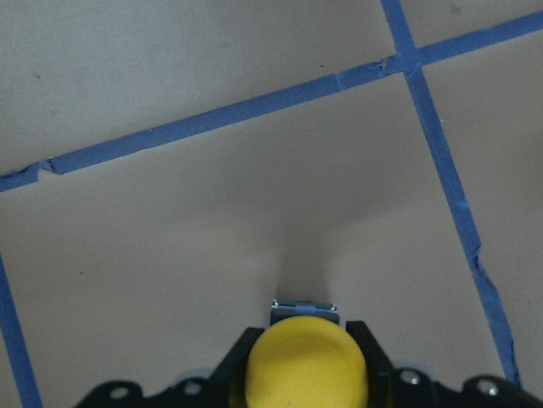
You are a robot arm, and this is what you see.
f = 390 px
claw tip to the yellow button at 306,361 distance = 3 cm.
